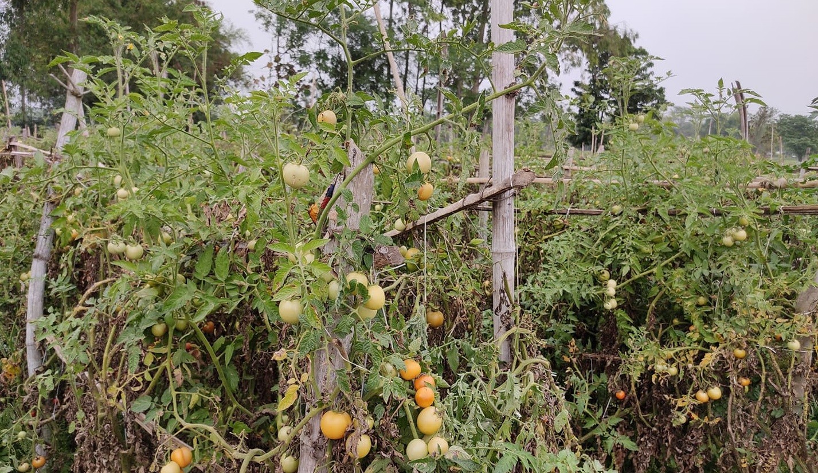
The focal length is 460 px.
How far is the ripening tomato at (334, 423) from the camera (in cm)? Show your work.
Edge pixels: (319, 423), (352, 423)
Physical span ≈ 6.7 cm
Span in pixels = 352 - 319 = 33 px
Depth = focal length × physical span / span in pixels = 460 × 6.7 / 33 = 93.4 cm
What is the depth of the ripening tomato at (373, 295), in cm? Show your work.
Edge pixels: (375, 284), (375, 310)
Physical span ≈ 5.4 cm
Span in pixels = 310 - 284 = 26 px
Depth = focal length × physical span / span in pixels = 460 × 5.4 / 26 = 95.5 cm
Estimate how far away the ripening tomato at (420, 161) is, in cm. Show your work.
Edge pixels: (406, 162), (431, 162)
Physical span ≈ 5.6 cm
Span in pixels = 431 - 406 = 25 px
Depth = focal length × physical span / span in pixels = 460 × 5.6 / 25 = 103.0 cm
